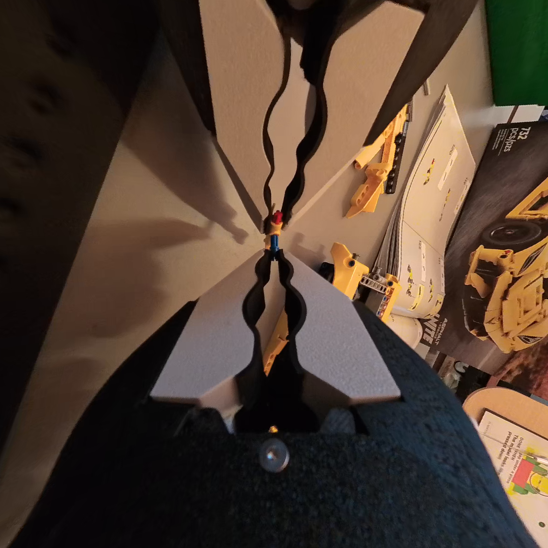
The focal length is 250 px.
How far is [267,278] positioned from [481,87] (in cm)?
43.9

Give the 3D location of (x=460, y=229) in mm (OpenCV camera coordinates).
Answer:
(320, -75, 431)

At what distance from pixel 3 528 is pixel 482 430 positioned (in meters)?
0.51

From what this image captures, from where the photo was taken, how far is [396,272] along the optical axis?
0.29 m

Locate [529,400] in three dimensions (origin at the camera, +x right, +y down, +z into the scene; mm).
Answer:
(356, 177, 343)

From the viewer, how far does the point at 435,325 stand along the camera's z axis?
1.466 feet

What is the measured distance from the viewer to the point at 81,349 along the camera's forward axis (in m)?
0.14

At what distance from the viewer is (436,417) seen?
0.06 metres

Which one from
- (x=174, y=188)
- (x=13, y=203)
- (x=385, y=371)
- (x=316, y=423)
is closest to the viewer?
(x=385, y=371)

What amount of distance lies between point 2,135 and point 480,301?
538 mm

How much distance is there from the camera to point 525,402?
344mm

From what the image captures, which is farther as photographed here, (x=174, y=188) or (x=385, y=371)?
(x=174, y=188)

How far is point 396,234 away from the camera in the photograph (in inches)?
11.66

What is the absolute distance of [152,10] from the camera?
0.11 m

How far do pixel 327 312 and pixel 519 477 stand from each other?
1.564ft

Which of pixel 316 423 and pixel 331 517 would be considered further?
pixel 316 423

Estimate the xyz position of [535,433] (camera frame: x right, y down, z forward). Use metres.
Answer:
(0.358, 0.219, 0.336)

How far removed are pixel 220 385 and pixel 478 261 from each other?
1.617ft

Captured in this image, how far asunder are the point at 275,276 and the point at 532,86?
0.44m

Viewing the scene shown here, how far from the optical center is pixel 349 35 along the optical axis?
7.9 cm

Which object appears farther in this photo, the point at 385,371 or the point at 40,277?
the point at 40,277

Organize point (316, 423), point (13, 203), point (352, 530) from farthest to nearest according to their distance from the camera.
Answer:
point (316, 423)
point (13, 203)
point (352, 530)

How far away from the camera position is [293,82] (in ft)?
0.57
